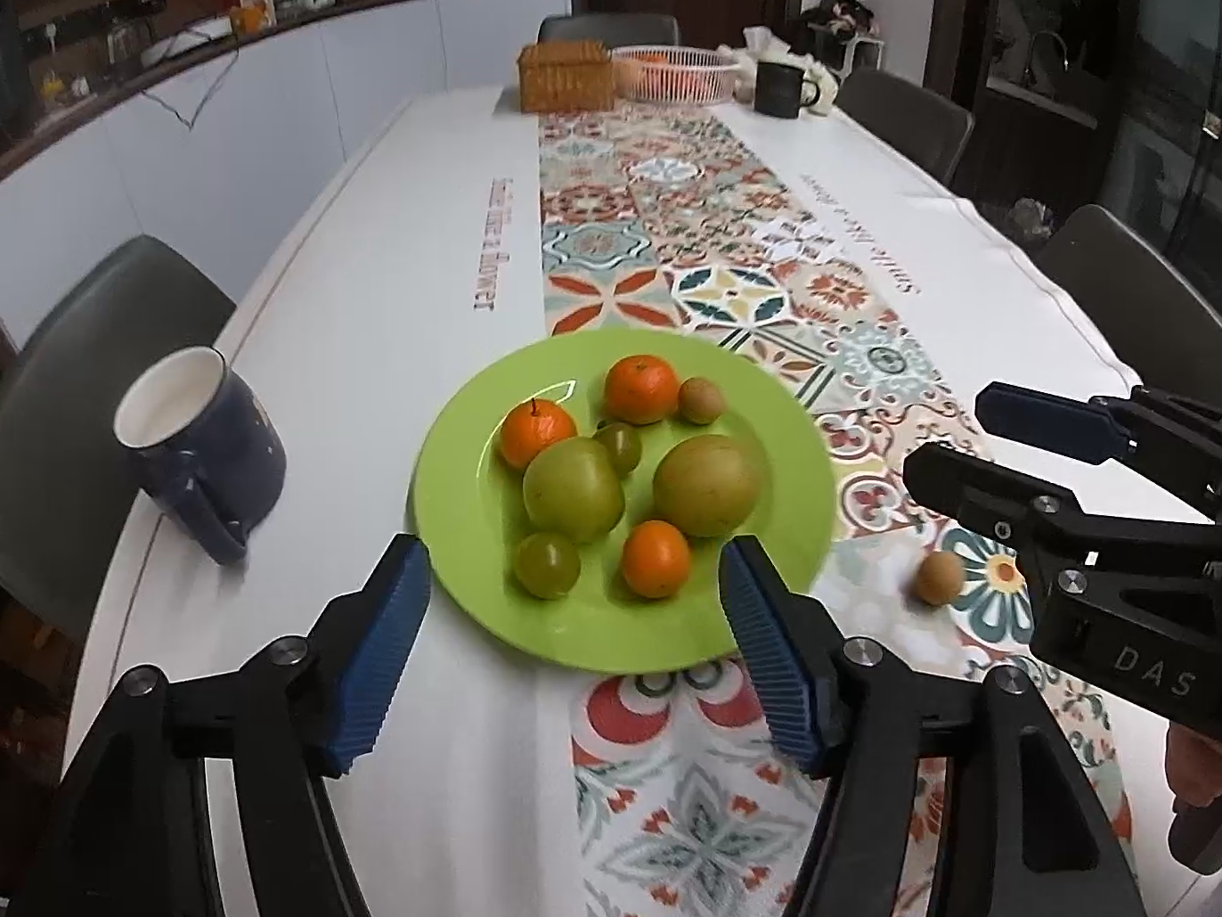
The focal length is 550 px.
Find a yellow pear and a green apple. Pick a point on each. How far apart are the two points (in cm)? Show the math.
Yellow pear: pixel (709, 485), depth ≈ 23.4 cm
Green apple: pixel (571, 488), depth ≈ 23.7 cm
Offset in the image plane ≈ 6.1 cm
Depth offset = 23.7 − 23.4 = 0.3 cm
Straight-line distance = √(offset in the image plane² + depth offset²) = √(6.1² + 0.3²) = 6.1 cm
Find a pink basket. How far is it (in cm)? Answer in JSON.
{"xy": [675, 75], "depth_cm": 80.0}
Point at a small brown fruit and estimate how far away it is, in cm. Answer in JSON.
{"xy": [940, 578], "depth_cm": 21.4}
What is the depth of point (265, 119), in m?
1.179
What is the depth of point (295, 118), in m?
1.343
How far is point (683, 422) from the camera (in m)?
0.314
